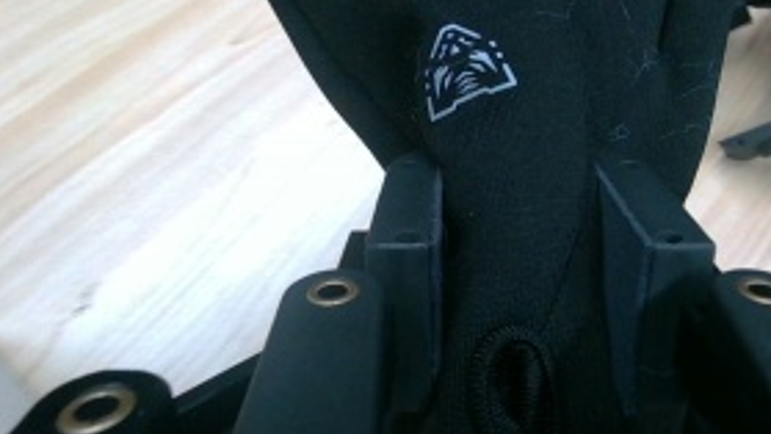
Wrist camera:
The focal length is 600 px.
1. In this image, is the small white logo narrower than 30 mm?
yep
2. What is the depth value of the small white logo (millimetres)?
The small white logo sits about 104 mm away.
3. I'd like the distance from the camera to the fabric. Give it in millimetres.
97 mm, roughly.
